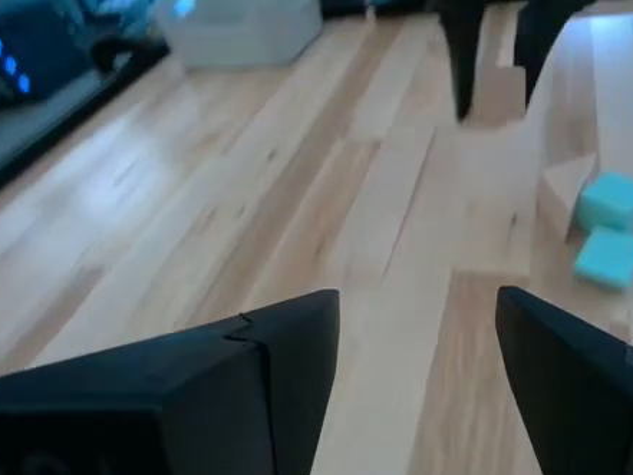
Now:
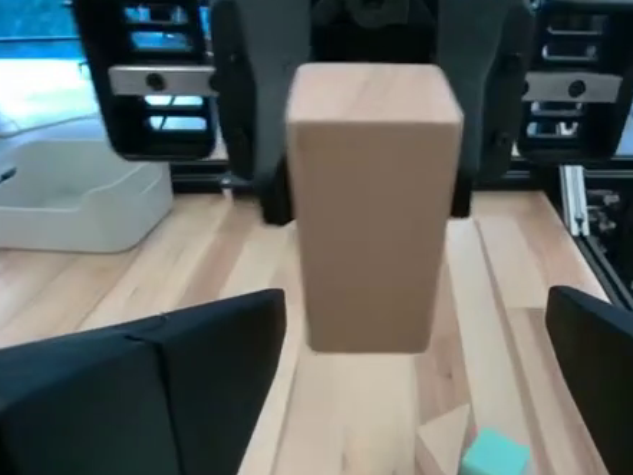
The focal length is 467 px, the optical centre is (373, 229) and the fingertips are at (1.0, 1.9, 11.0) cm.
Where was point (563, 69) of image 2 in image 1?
out of view
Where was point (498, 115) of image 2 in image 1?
out of view
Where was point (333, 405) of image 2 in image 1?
[465, 166]
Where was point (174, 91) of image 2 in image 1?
out of view
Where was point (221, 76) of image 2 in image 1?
out of view
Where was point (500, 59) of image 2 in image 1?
out of view
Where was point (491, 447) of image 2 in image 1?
[612, 182]
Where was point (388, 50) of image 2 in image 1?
out of view
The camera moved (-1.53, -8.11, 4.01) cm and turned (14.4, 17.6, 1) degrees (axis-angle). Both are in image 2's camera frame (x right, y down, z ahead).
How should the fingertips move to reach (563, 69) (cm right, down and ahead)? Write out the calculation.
In image 1: out of view, so can't triangulate
Depth ≈ 15.9 cm
Right of the camera = (x − centre x) × depth ÷ focal length = (563 − 373) × 15.9 ÷ 467 = 6.5 cm
Down from the camera = (y − centre y) × depth ÷ focal length = (69 − 229) × 15.9 ÷ 467 = -5.4 cm
From the fingertips = (right, down, depth) − fingertips = (6.5, -5.4, 15.9) − (1.0, 1.9, 11.0) = (5.5, -7.3, 4.9) cm
Would the fingertips close on that exact spot? no
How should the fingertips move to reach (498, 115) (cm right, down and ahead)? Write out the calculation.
In image 1: out of view, so can't triangulate
Depth ≈ 14.6 cm
Right of the camera = (x − centre x) × depth ÷ focal length = (498 − 373) × 14.6 ÷ 467 = 3.9 cm
Down from the camera = (y − centre y) × depth ÷ focal length = (115 − 229) × 14.6 ÷ 467 = -3.6 cm
From the fingertips = (right, down, depth) − fingertips = (3.9, -3.6, 14.6) − (1.0, 1.9, 11.0) = (2.9, -5.5, 3.6) cm
Would the fingertips close on that exact spot? no
